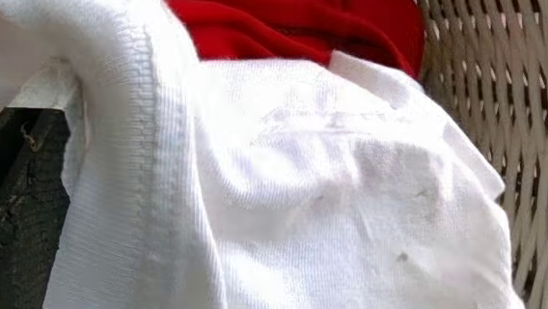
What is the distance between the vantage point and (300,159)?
0.136m

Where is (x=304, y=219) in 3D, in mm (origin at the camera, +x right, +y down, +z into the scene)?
(7, 14, 139)

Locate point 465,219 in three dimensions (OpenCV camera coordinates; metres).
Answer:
(0.044, 0.015, 0.146)

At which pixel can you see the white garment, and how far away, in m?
[264, 248], 0.135 m

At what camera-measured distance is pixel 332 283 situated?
140 millimetres

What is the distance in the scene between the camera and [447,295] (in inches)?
5.66

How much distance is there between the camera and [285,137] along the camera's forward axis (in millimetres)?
137

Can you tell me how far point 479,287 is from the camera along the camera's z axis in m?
0.144

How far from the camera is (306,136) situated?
0.138m

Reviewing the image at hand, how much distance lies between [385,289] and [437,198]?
0.024m

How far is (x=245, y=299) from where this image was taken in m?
0.131

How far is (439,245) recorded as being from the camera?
0.145 meters
